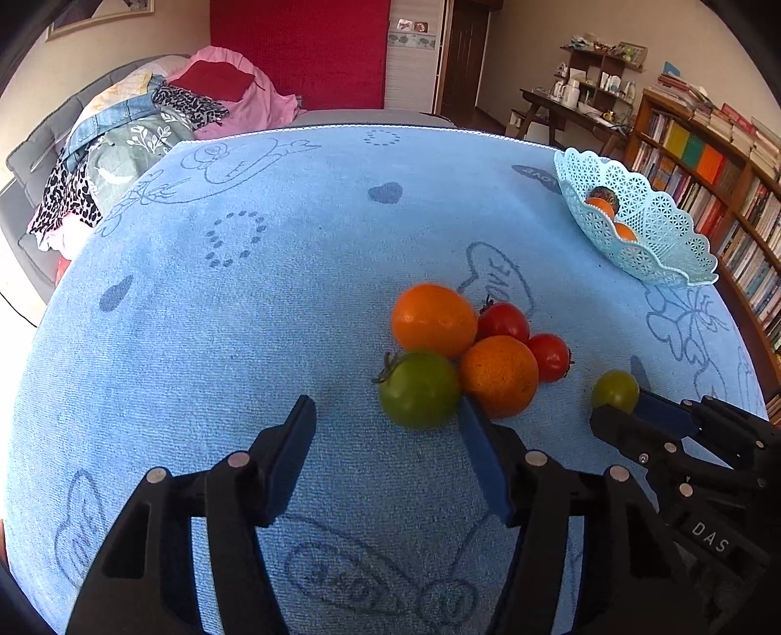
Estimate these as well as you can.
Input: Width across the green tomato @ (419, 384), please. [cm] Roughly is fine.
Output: approximately 3 cm
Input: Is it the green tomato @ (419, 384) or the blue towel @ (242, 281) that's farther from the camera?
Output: the blue towel
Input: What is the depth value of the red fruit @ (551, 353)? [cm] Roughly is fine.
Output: approximately 14 cm
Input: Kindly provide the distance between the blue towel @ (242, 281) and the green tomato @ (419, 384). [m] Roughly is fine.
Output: approximately 0.13 m
